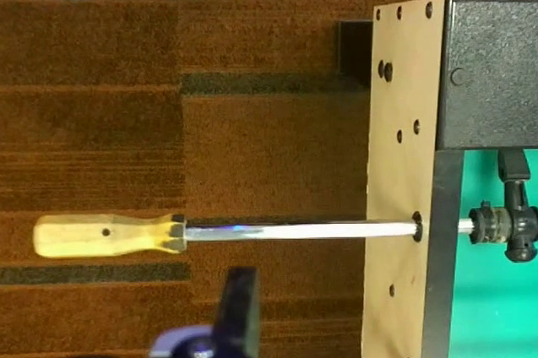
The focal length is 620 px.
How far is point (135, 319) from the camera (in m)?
1.606
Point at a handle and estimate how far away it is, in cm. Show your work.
Location: (71, 236)
Opposite edges: (34, 237), (183, 234)
Apparent size = sqrt((183 - 34)**2 + (237 - 234)**2) = 149 px
Real size ~ 13.0 cm
Depth = focal length * real size / apparent size = 620 * 13.0 / 149 = 54.1 cm
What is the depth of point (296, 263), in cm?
154.8
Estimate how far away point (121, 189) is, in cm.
149.0
